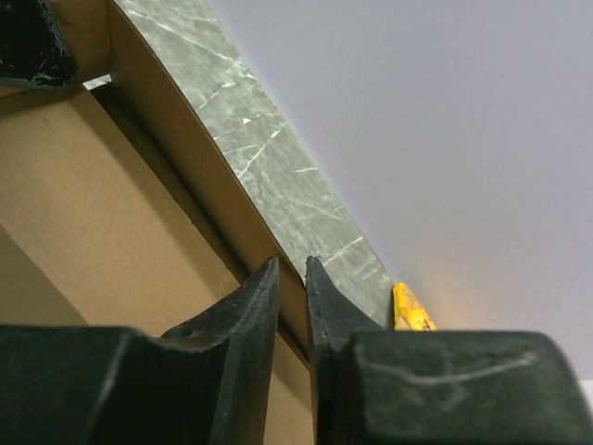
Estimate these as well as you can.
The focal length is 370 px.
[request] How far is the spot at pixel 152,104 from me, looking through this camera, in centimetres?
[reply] around 15.6 cm
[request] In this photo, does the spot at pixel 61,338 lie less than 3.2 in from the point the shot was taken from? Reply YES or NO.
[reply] YES
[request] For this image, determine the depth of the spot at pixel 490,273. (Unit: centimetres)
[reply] around 60.4 cm
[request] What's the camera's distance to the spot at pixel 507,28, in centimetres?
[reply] around 43.7 cm
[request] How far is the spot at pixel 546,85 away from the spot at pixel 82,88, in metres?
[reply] around 0.506 m
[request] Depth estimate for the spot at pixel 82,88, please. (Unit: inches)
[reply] around 6.2 in
